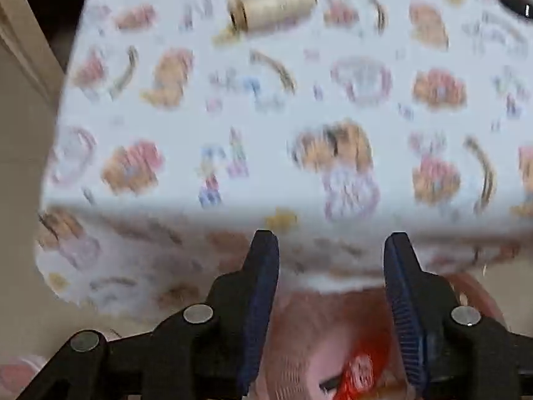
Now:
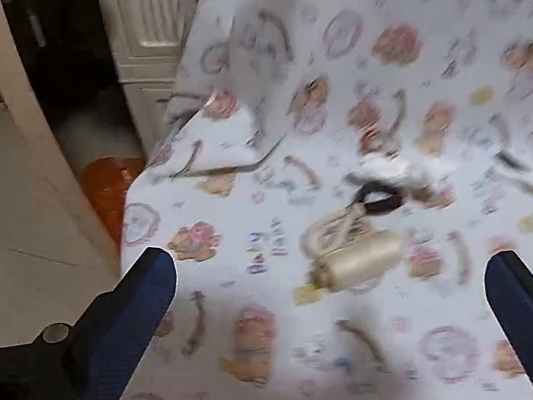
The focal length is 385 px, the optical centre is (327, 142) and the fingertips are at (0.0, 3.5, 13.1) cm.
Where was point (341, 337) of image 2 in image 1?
[253, 67]
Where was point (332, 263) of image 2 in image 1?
[245, 1]
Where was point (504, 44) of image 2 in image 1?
out of view
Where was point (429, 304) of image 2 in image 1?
[343, 42]
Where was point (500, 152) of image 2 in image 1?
out of view
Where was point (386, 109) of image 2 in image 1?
out of view
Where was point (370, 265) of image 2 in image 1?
[281, 4]
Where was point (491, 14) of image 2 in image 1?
out of view
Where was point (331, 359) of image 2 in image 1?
[241, 83]
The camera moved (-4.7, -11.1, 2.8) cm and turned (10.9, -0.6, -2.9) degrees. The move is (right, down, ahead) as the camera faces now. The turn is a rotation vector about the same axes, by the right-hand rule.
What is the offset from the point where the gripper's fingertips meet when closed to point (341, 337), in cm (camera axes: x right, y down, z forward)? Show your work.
Same point in image 1: (253, 67)
Lens distortion: too large to triangulate
Depth: about 19.2 cm
Right of the camera: about 0.8 cm
Down from the camera: about 10.7 cm
Offset = (right, down, depth) - fingertips = (0.8, 10.7, 19.2) - (0.0, 3.5, 13.1) = (0.8, 7.2, 6.1) cm
Is that point where the fingertips would close? no
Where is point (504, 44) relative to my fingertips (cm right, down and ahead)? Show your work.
Same point in image 1: out of view, so can't triangulate
Depth: about 25.1 cm
Right of the camera: about 12.8 cm
Down from the camera: about -7.0 cm
Offset = (right, down, depth) - fingertips = (12.8, -7.0, 25.1) - (0.0, 3.5, 13.1) = (12.8, -10.5, 12.0) cm
Is that point where the fingertips would close? no
